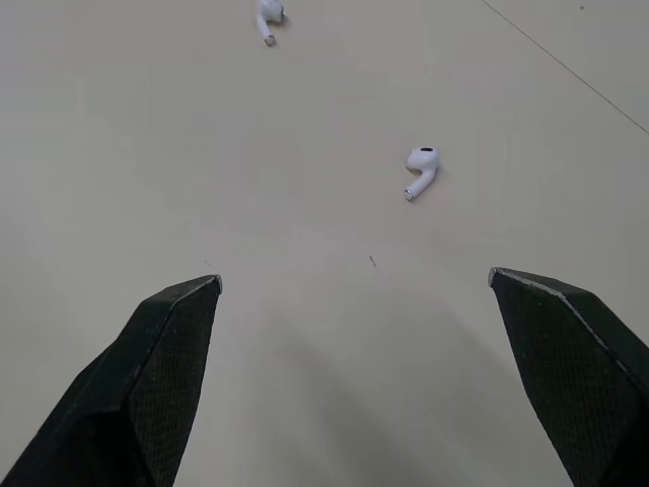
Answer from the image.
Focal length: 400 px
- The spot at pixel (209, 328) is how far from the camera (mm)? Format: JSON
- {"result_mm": 97}
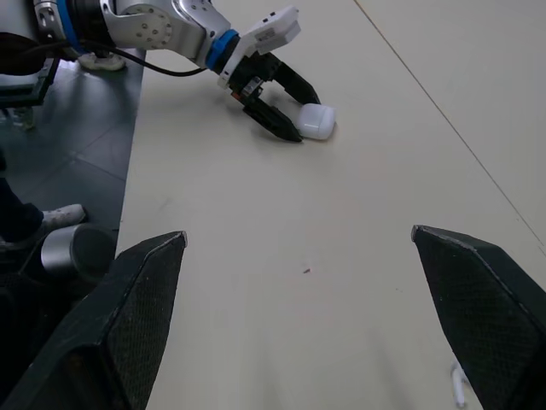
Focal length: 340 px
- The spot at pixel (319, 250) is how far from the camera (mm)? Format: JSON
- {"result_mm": 295}
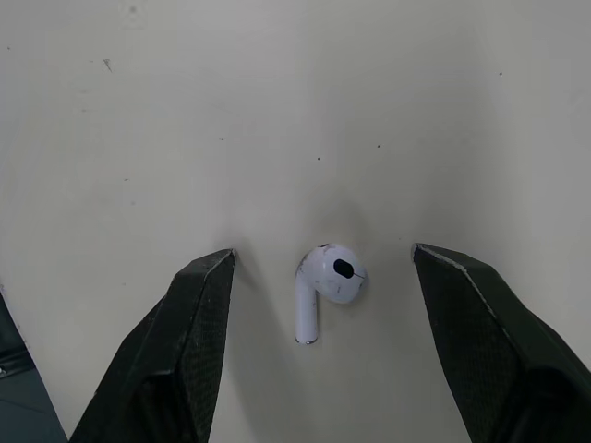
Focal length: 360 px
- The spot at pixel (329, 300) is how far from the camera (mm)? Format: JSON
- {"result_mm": 107}
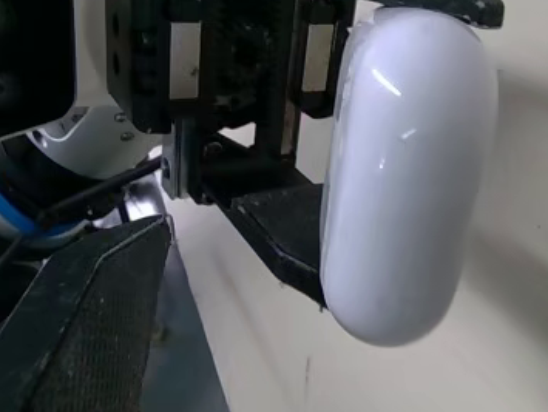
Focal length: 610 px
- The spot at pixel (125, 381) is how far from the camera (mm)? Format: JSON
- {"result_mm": 83}
